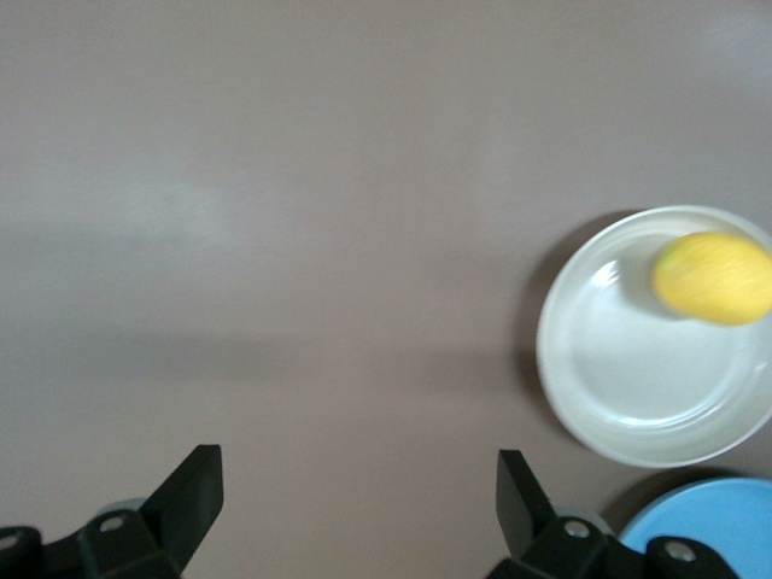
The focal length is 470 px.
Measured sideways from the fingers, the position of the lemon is 0.217m right.
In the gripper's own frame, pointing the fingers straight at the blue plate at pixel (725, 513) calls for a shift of 0.284m right and 0.135m down.
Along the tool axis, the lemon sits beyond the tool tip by 0.140m.
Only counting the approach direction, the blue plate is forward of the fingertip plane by 0.204m.
